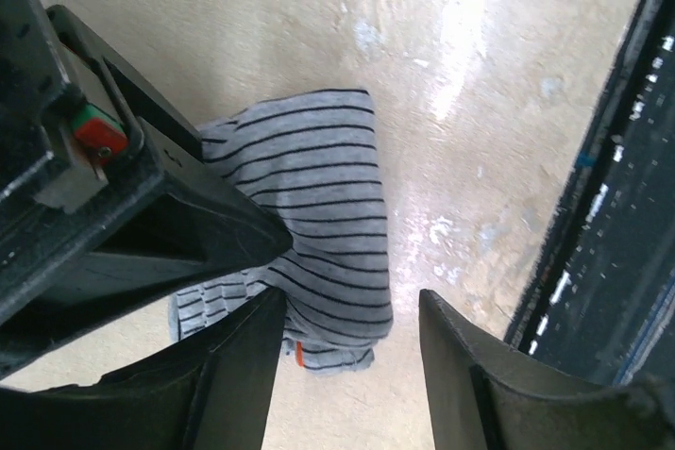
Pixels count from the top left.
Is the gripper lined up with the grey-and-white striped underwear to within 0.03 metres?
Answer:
Nope
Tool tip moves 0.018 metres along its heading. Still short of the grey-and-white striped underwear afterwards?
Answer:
Yep
